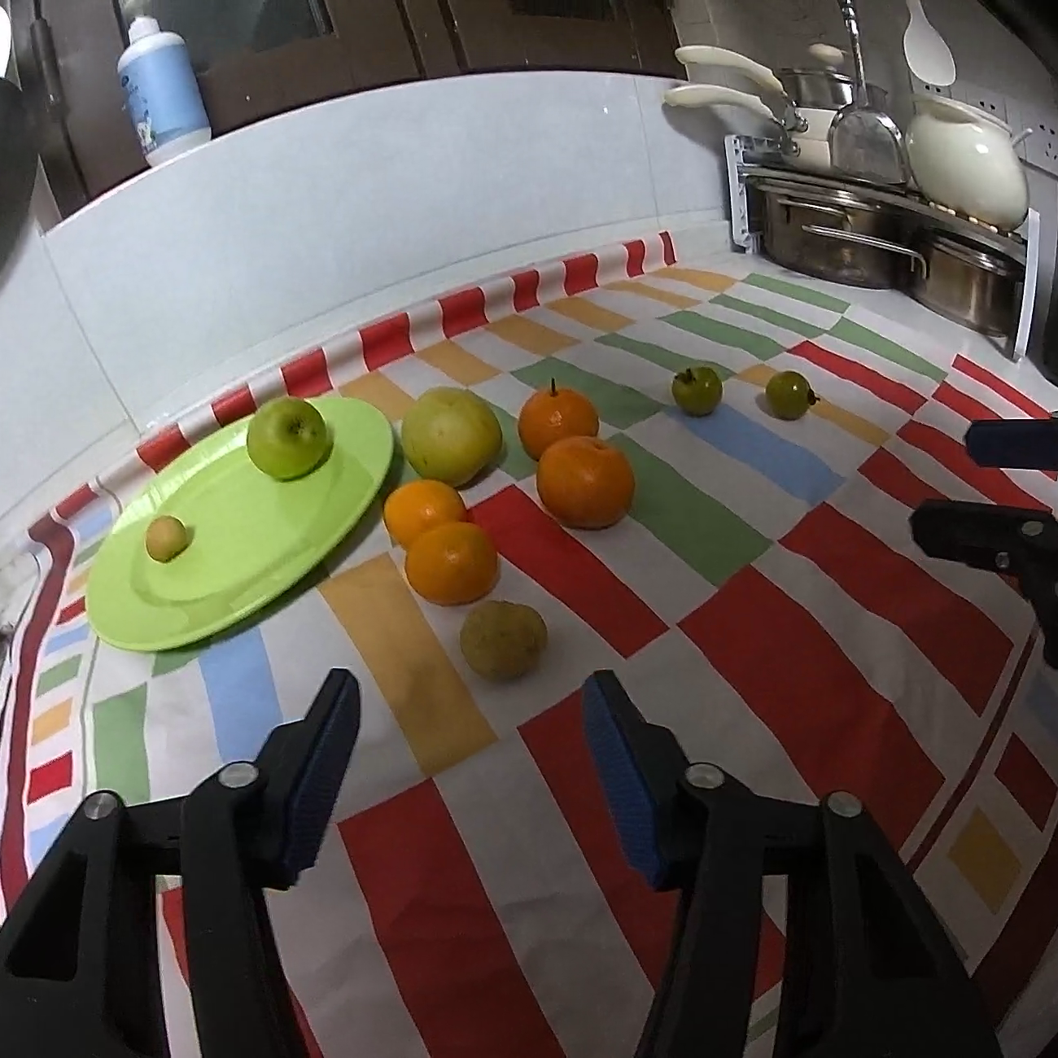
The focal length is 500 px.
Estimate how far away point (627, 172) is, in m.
0.410
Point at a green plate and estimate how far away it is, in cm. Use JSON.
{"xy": [256, 531], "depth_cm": 26.6}
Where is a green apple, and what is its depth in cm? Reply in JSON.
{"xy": [288, 439], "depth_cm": 26.9}
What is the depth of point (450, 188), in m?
0.357
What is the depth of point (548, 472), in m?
0.201
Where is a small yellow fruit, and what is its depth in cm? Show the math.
Pixel: (505, 637)
Edge pixels: (460, 634), (543, 648)
Size in the image = √((543 − 460)² + (648 − 634)²) = 84 px
Physical size ≈ 2.8 cm
Distance from the camera = focal length × physical size / size in the image = 500 × 2.8 / 84 = 16.7 cm
